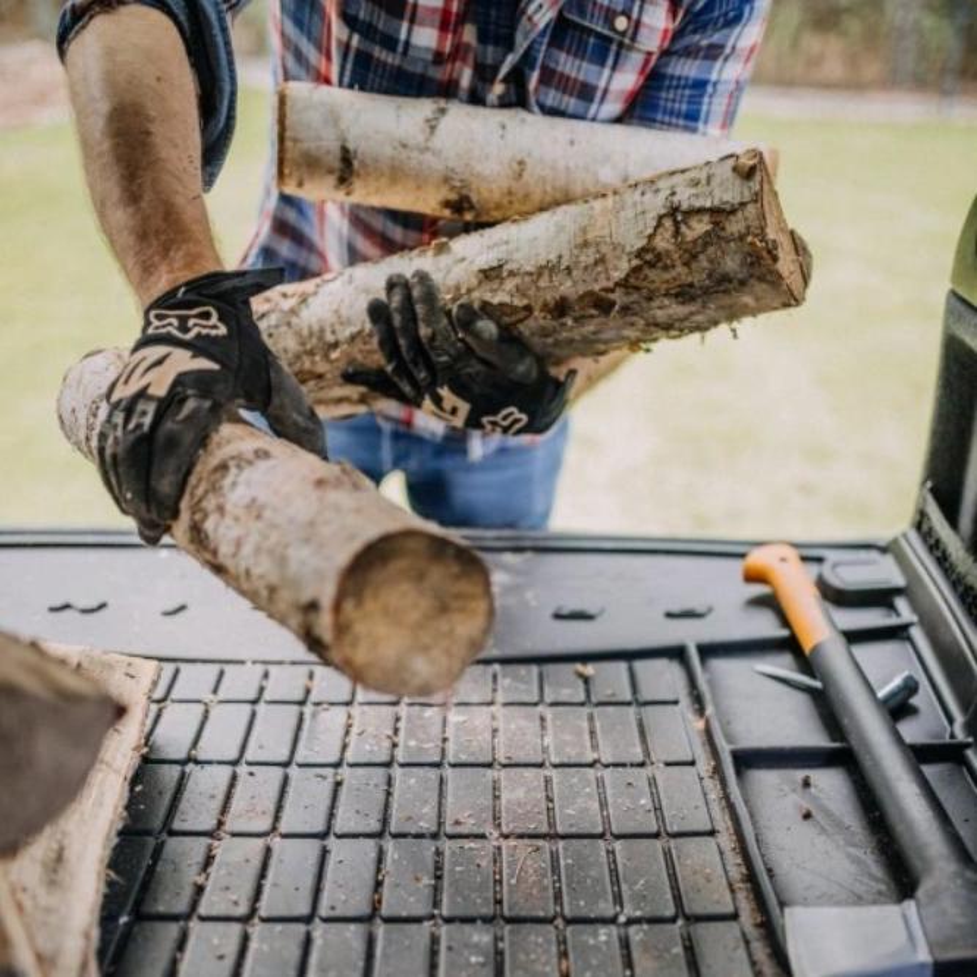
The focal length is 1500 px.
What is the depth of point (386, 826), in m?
0.929
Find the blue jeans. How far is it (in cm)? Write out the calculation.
Pixel: (458, 476)
Edges: (329, 443), (555, 490)
Size in the image = √((555 − 329)² + (490 − 443)²) = 231 px
Real size ≈ 21.4 cm
Distance = focal length × real size / size in the image = 1500 × 21.4 / 231 = 139.0 cm
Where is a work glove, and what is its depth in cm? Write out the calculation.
Pixel: (192, 392)
Edges: (122, 509), (272, 269)
Size in the image = √((272 − 122)² + (509 − 269)²) = 283 px
Real size ≈ 16.9 cm
Distance = focal length × real size / size in the image = 1500 × 16.9 / 283 = 89.6 cm
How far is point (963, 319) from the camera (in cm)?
106.4
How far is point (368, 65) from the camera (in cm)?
118.3
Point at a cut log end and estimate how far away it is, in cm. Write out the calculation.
Pixel: (411, 613)
Edges: (360, 681), (462, 546)
Size in the image = √((462 − 360)² + (681 − 546)²) = 169 px
Real size ≈ 9.1 cm
Distance = focal length × real size / size in the image = 1500 × 9.1 / 169 = 80.8 cm
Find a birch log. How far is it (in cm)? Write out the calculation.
Pixel: (572, 273)
Edges: (264, 335), (792, 233)
Size in the image = √((792 − 264)² + (335 − 233)²) = 538 px
Real size ≈ 37.6 cm
Distance = focal length × real size / size in the image = 1500 × 37.6 / 538 = 104.8 cm
